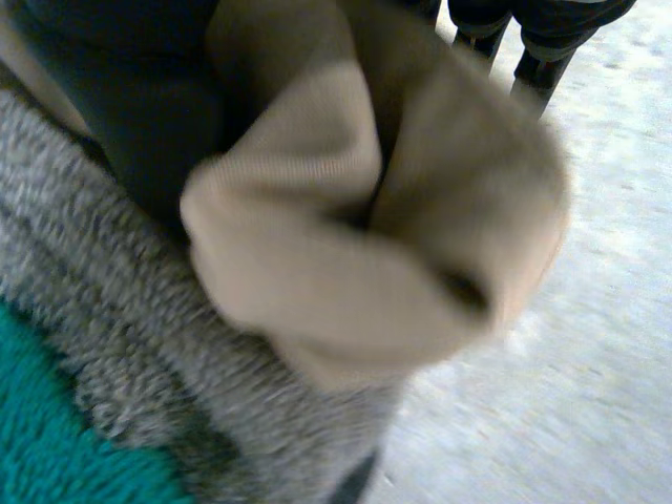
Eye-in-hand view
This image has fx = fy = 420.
1. What's the straight distance from pixel (492, 398) over to pixel (533, 334)?
A) 6.3 in
B) 2.2 in
C) 1.3 in
D) 3.7 in
D
2. For this image, determine the depth of pixel (533, 334).
A) 12.1 in
B) 19.9 in
C) 32.8 in
B
3. Tell me the distance between the camera and pixel (575, 108).
A) 84.6 in
B) 40.4 in
C) 19.3 in
C
4. Could you estimate how far pixel (492, 398) is from the camera?
A) 39.1 in
B) 20.2 in
C) 75.9 in
D) 147.3 in
B
5. Find the depth of pixel (616, 28).
A) 18.9 in
B) 40.9 in
A
6. How far from the camera would you say pixel (597, 423) is?
A) 29.2 in
B) 19.9 in
B
